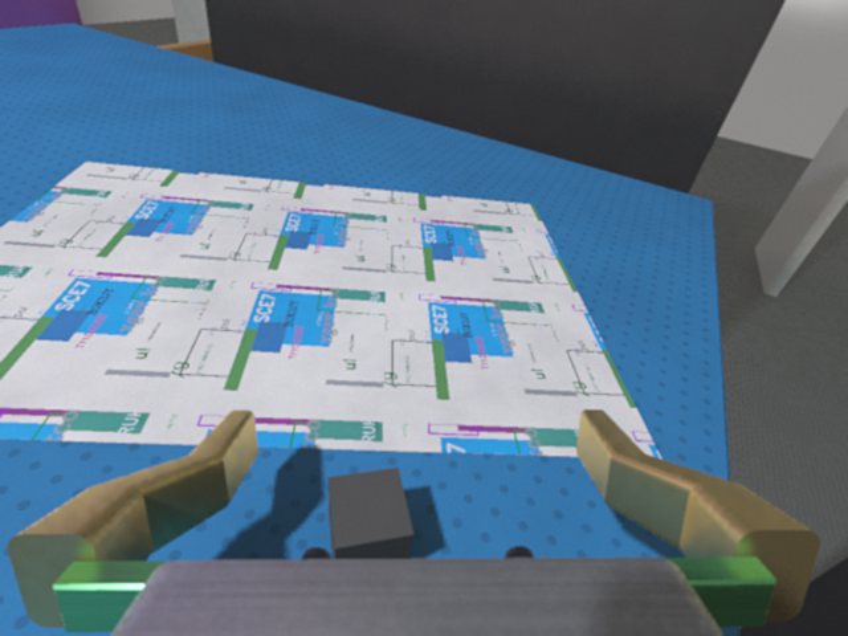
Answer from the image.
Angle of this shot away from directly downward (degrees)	51
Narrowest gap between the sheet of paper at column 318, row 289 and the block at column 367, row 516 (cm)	2
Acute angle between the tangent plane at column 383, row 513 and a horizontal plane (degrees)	0
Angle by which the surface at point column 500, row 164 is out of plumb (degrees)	90
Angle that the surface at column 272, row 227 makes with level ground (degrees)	0
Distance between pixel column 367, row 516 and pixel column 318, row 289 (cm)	13
